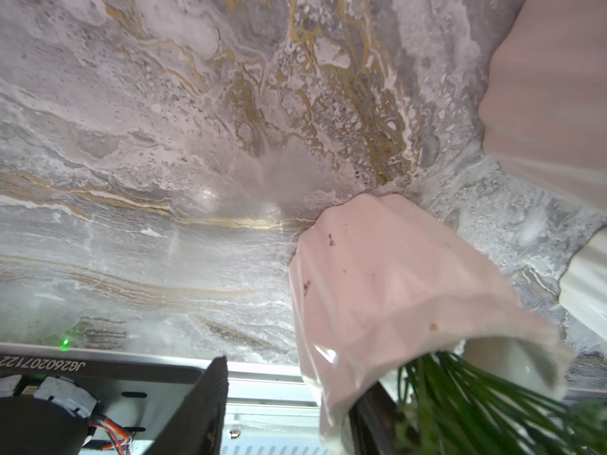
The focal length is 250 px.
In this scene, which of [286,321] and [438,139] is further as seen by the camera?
[286,321]

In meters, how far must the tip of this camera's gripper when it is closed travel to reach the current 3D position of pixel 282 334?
0.081

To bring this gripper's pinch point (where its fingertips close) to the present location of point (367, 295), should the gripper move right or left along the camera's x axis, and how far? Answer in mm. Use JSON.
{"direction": "right", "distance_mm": 27}

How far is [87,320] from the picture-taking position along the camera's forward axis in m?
0.143

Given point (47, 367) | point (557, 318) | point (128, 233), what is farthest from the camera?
point (557, 318)

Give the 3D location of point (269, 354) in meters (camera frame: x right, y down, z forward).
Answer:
(-0.025, 0.084, 0.181)

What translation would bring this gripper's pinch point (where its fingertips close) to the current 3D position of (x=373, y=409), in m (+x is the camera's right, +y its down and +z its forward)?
(0.025, -0.003, -0.025)

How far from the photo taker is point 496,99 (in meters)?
0.115

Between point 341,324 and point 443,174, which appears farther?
point 443,174

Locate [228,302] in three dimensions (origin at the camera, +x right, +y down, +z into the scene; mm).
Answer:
(-46, 43, 154)

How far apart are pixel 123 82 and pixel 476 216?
0.186m

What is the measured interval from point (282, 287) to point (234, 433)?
149mm

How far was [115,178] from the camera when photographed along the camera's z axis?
11.1 centimetres

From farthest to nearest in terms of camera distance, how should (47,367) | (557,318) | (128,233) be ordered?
(557,318) → (47,367) → (128,233)

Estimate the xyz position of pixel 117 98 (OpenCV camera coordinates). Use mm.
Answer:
(-75, -49, 97)

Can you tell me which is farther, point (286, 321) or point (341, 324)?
point (286, 321)

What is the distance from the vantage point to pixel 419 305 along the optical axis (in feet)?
0.250

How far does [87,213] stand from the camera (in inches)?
4.54

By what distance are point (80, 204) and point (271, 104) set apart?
0.324 ft

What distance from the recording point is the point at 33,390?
0.152 meters

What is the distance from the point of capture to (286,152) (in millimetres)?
119

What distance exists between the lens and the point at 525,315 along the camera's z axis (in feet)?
0.251

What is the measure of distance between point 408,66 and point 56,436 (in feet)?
0.885

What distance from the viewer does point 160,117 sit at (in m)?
0.103

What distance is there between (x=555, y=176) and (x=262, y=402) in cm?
22.4

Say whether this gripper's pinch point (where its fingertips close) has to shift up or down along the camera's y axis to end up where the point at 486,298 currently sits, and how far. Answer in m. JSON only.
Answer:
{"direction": "up", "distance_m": 0.030}

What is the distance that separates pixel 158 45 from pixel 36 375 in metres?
0.188
